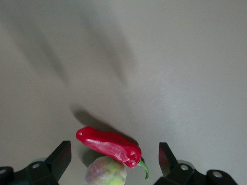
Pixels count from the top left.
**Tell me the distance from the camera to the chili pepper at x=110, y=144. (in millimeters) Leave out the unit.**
246

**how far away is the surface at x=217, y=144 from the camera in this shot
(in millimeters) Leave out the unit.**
298

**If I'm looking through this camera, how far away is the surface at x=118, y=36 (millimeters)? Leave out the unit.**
226

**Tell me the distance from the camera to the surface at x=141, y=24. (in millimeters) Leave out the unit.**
220

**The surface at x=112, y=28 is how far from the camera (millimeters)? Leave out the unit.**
222

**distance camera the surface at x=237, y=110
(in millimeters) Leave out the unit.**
272

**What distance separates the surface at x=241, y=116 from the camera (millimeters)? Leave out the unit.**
277

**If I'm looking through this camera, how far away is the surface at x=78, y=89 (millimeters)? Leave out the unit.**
254

